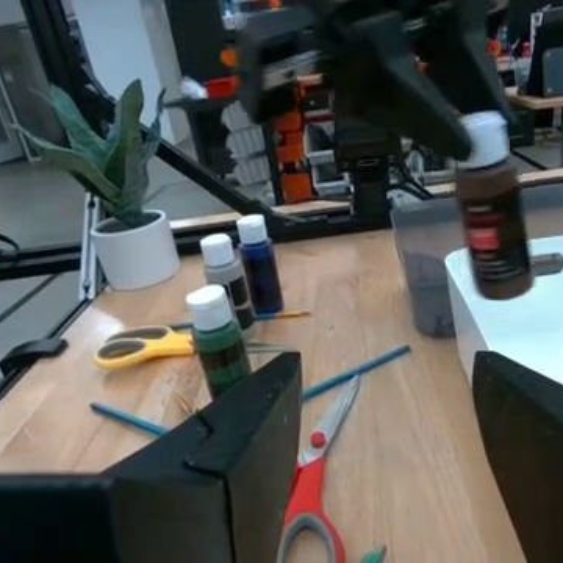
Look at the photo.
Which way, right or left, is the wrong direction to pan the camera to centre the white cap at (485,125)?
Left.
Would a block dropped immediately to the image-right of the white cap at (485,125) crowd the space between the white cap at (485,125) and the blue brush at (326,383)?
No.
After exchanging the positions of the blue brush at (326,383) and the white cap at (485,125), would the camera see the white cap at (485,125) as the more distant of the two?
Yes.
